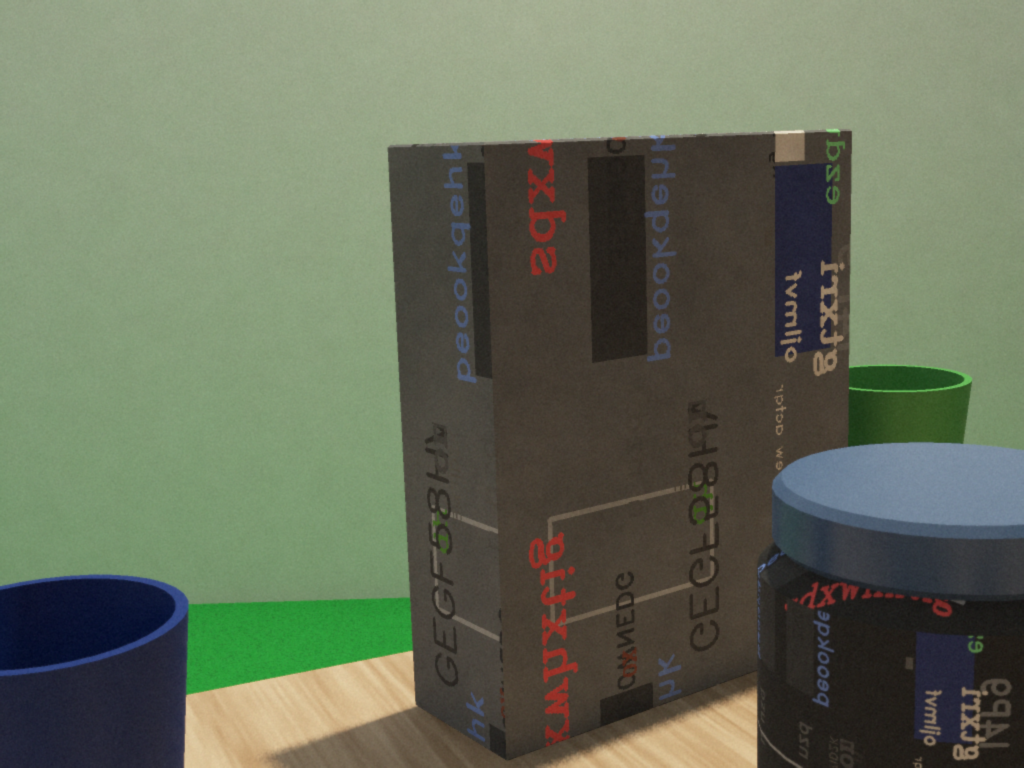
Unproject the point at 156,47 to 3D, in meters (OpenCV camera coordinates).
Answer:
(-0.793, -0.751, 2.974)

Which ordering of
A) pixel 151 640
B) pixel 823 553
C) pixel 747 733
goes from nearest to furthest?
pixel 823 553 → pixel 151 640 → pixel 747 733

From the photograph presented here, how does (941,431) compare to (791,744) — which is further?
(941,431)

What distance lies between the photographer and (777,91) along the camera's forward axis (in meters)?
2.985

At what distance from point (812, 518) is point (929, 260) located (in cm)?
294.0

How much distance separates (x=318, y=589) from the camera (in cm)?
320.4

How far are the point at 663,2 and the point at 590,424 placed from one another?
8.752 feet

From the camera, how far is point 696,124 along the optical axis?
9.840 ft

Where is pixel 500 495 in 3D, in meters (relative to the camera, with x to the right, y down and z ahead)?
(-0.004, 0.036, 0.426)

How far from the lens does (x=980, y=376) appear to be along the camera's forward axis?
10.173ft

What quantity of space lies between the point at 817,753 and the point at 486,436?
0.587 ft

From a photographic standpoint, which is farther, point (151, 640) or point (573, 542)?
point (573, 542)

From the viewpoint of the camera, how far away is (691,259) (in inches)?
18.17

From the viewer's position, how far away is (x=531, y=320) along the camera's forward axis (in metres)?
0.424

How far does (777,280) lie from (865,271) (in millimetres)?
2676

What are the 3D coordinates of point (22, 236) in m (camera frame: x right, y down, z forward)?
(-1.121, -0.338, 3.053)

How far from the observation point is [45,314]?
3.085 meters

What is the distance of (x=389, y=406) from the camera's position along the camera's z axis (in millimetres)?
3121

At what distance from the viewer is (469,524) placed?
1.447 ft

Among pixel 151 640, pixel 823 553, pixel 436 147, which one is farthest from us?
pixel 436 147

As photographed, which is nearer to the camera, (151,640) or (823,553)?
(823,553)

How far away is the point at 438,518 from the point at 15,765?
0.194 m

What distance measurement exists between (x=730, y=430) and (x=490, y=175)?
5.50 inches
